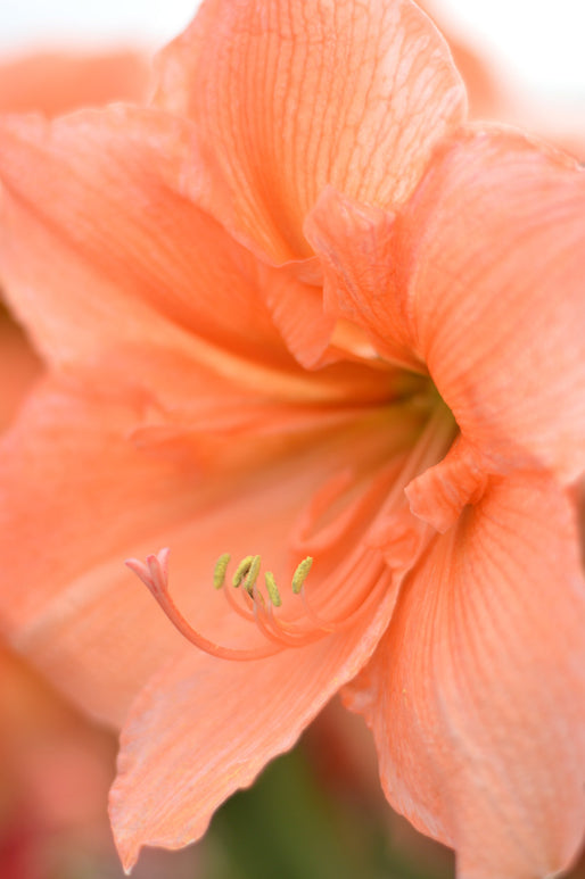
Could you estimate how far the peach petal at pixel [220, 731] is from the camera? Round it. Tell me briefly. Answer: Looks like 36 cm.
